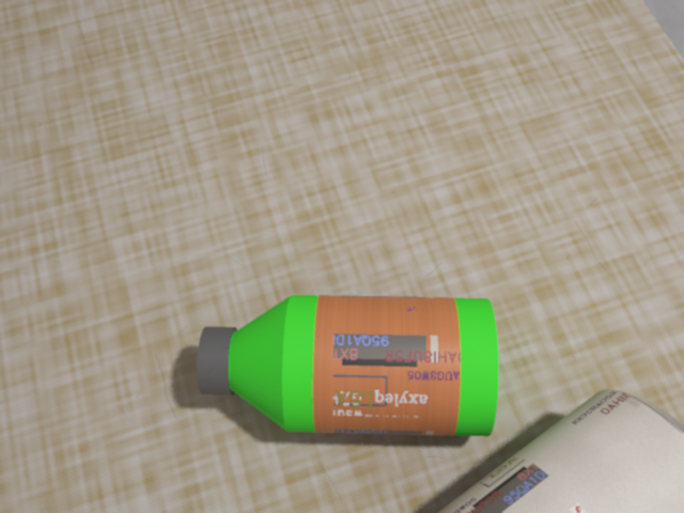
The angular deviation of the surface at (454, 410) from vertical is 35°.
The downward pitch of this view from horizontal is 64°.
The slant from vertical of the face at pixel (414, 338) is 87°.
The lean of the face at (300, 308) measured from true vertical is 57°.
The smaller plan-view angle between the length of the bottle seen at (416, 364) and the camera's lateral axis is 2°.
